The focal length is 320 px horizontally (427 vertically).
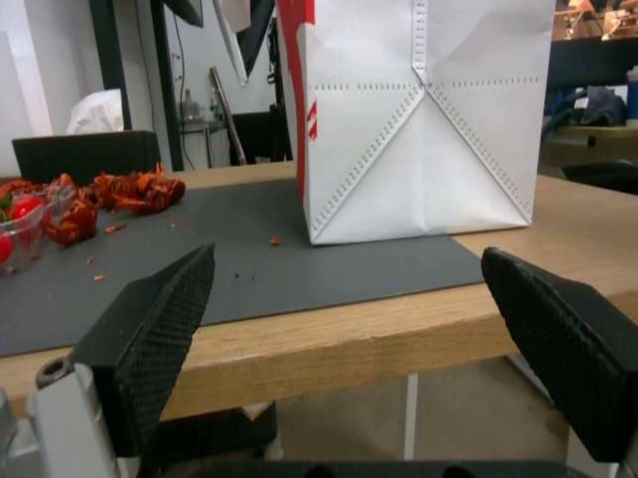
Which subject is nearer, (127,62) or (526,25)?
(526,25)

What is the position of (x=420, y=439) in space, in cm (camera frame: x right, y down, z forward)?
(35.2, 51.9, 110.4)

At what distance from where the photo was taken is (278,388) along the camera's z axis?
0.553 ft

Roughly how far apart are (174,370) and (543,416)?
1.439 meters

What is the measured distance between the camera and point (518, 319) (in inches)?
3.87

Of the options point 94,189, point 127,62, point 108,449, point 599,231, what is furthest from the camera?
point 127,62

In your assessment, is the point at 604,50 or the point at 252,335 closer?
the point at 252,335

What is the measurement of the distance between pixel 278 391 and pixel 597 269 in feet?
0.710

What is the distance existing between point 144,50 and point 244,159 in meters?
1.531

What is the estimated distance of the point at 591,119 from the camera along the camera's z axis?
1.008 m

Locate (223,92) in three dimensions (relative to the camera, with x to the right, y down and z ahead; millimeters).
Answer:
(-763, -889, 2591)

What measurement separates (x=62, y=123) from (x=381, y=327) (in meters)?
0.889

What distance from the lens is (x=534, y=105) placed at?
0.261 m

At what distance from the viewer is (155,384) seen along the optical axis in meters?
0.082

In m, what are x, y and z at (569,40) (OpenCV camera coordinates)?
(0.896, -0.531, 1.131)

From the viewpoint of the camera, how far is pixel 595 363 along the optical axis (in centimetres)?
7.1

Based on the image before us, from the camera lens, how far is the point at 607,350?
69 mm

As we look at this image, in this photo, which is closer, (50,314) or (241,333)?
(241,333)

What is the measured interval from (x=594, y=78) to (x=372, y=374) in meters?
1.403

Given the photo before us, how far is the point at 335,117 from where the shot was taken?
25.3cm

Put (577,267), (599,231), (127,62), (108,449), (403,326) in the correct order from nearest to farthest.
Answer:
(108,449) → (403,326) → (577,267) → (599,231) → (127,62)

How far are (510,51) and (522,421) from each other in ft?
4.008

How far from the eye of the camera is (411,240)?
0.277 meters
